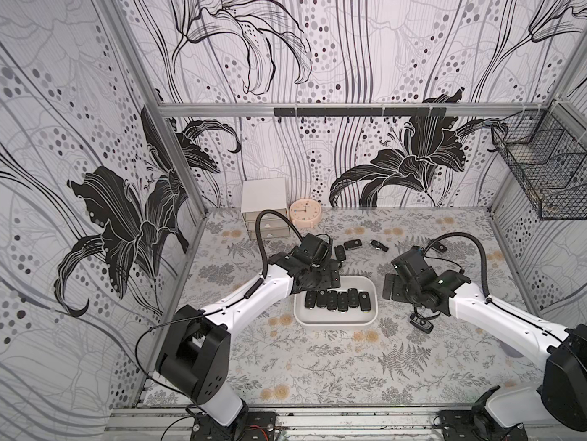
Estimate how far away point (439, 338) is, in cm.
89.9
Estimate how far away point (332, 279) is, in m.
0.801
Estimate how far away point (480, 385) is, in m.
0.814
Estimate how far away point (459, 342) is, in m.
0.891
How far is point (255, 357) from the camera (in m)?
0.868
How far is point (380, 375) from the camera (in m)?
0.835
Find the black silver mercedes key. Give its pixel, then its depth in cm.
(375, 243), 111.0 cm
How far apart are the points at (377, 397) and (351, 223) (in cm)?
61.2
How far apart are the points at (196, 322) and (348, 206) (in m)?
0.884
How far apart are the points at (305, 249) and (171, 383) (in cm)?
34.5
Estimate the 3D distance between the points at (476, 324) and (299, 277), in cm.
34.2
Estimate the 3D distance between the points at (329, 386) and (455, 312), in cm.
42.5
